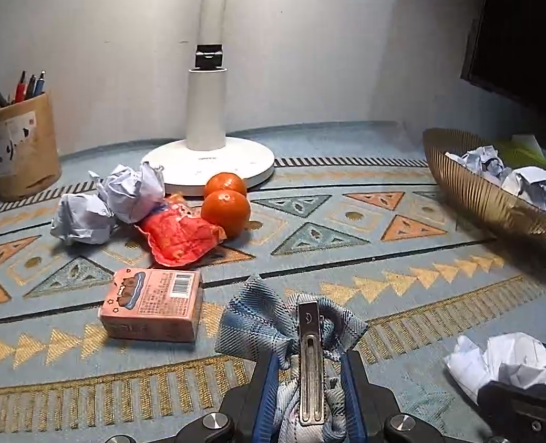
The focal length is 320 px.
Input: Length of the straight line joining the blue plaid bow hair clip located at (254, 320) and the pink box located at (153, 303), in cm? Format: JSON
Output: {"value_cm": 7.2}
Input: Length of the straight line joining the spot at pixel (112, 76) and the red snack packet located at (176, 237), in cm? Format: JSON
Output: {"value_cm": 30.0}
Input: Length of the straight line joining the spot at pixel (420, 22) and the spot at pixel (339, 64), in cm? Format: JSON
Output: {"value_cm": 17.4}
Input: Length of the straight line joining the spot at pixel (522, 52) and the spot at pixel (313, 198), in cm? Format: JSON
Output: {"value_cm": 46.8}
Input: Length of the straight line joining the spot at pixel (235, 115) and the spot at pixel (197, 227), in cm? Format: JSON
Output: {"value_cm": 27.7}
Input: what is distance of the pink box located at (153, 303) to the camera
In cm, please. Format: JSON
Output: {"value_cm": 16.9}
